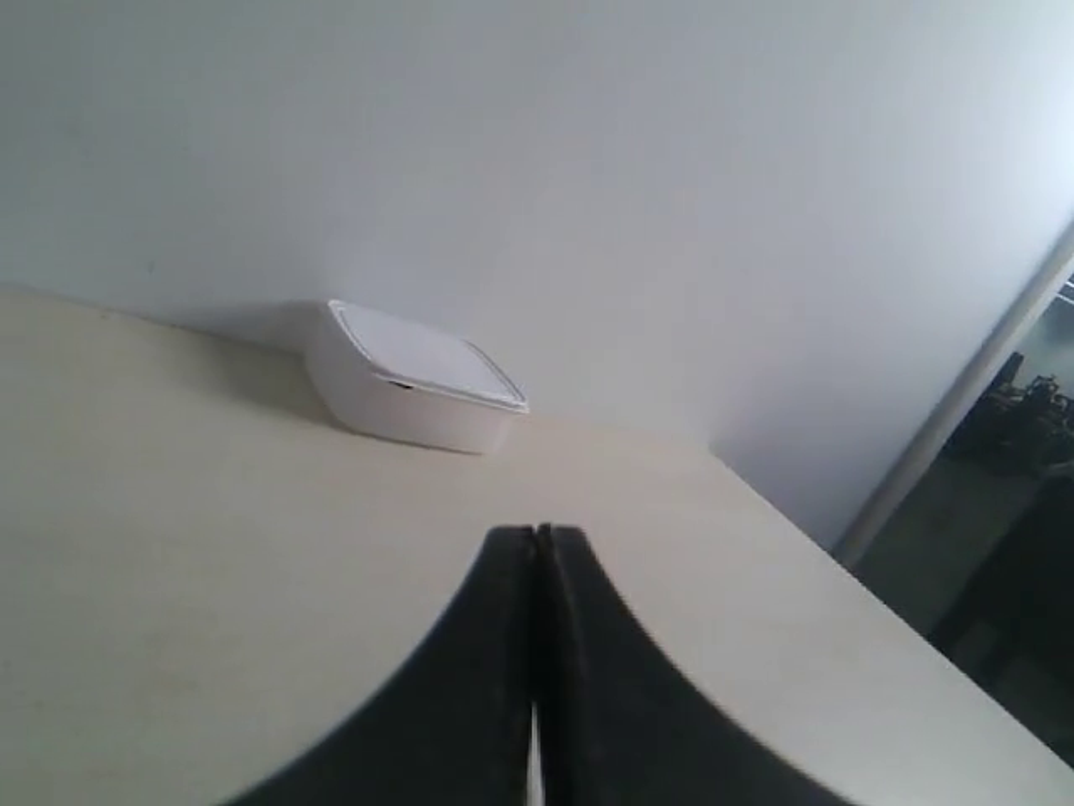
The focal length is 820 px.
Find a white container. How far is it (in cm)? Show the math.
Pixel: (396, 378)
Endpoints: (306, 353), (515, 415)
Span in pixels = √((515 - 306)² + (415 - 353)²) = 218 px
Actual span ≈ 19.4 cm
Distance = focal length · actual span / span in pixels = 820 · 19.4 / 218 = 73.0 cm
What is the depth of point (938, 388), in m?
1.38
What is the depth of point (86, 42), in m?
0.55
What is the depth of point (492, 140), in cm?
73.1
